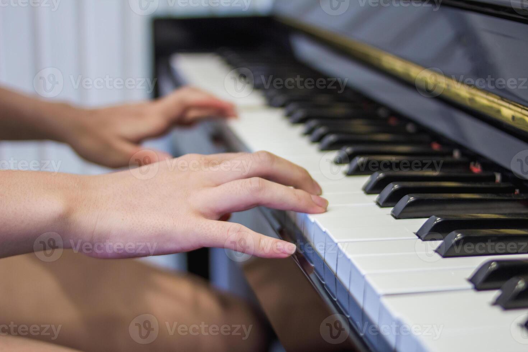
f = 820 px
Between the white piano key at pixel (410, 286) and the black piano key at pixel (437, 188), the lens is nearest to the white piano key.
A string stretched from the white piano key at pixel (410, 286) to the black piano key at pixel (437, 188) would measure 4 in.
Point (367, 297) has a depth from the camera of 16 in.
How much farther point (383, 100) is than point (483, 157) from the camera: 6 in.
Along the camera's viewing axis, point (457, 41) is 22 in out.
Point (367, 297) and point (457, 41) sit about 10 in from each other.
